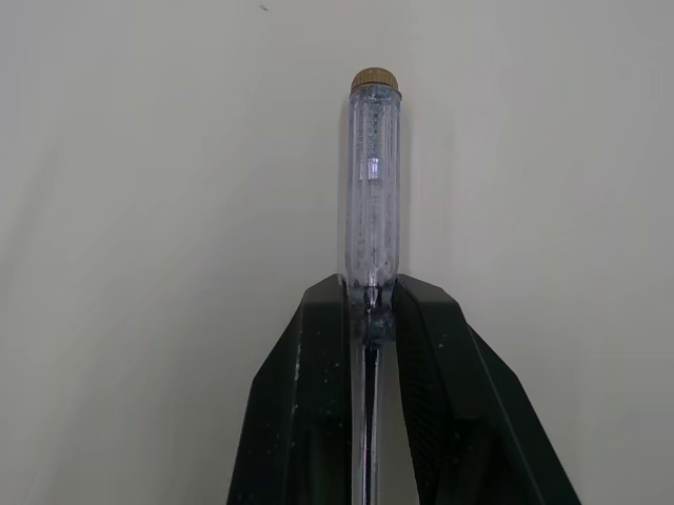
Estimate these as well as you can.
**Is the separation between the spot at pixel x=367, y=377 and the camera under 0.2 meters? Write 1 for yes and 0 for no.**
1

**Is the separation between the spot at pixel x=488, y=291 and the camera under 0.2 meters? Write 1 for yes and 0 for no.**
1

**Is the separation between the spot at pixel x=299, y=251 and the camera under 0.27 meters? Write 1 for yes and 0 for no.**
1

